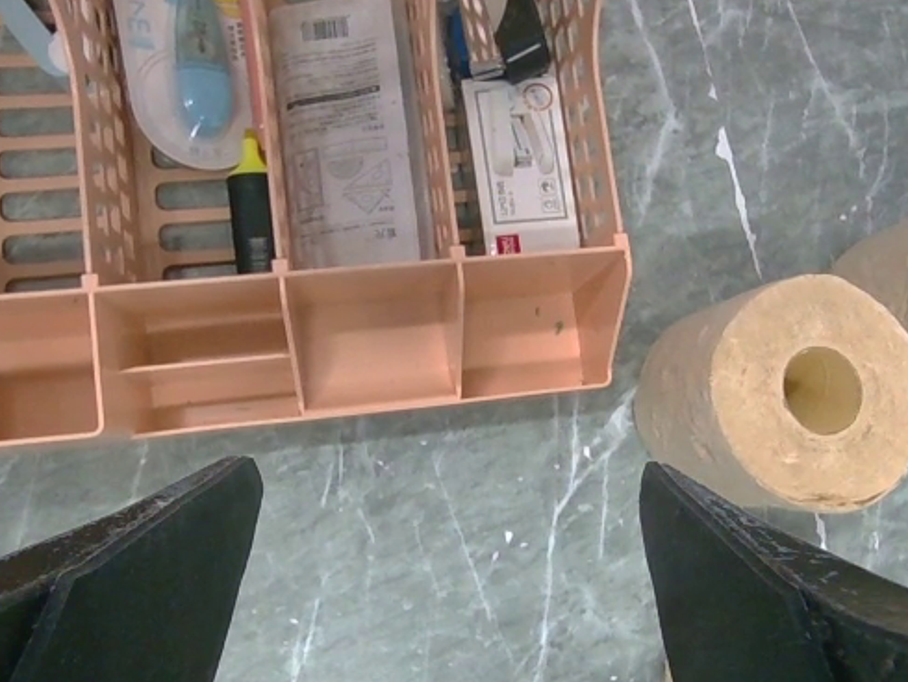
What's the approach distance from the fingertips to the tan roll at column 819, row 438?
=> 4.7 inches.
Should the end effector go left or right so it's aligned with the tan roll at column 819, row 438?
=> Right.
